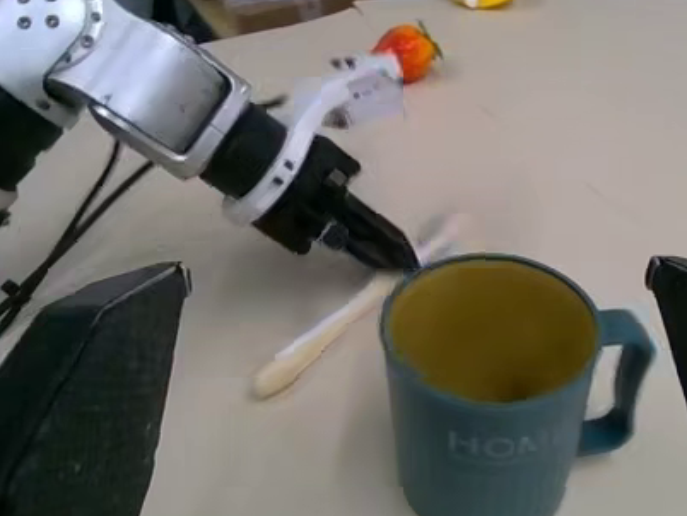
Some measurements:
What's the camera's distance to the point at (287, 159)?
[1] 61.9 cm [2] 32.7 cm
2
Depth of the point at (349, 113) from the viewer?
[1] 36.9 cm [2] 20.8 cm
1
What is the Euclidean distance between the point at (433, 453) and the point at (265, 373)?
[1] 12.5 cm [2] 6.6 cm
1
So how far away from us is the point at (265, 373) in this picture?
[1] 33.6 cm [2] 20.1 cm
1
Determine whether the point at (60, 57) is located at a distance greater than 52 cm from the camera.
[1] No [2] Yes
1
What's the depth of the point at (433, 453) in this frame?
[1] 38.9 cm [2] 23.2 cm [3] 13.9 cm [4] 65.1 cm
2
